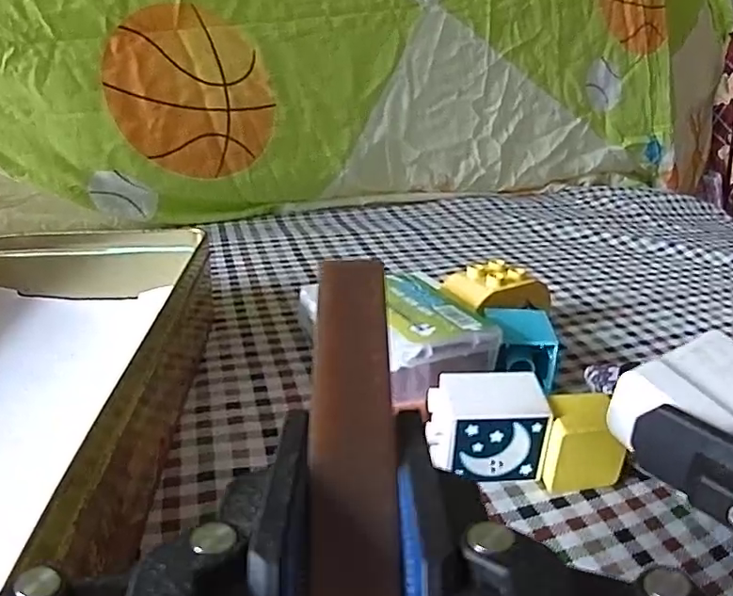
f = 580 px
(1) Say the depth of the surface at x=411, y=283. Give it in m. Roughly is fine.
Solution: 0.28 meters
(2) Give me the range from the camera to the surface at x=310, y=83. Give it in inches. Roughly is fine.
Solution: 19 inches
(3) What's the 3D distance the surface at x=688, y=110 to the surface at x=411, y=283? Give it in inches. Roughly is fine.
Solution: 28 inches
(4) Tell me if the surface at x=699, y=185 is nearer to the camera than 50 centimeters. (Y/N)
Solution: N
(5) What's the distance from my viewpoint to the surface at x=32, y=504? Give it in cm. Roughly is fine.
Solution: 17 centimeters
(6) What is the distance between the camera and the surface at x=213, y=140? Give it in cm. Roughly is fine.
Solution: 48 centimeters
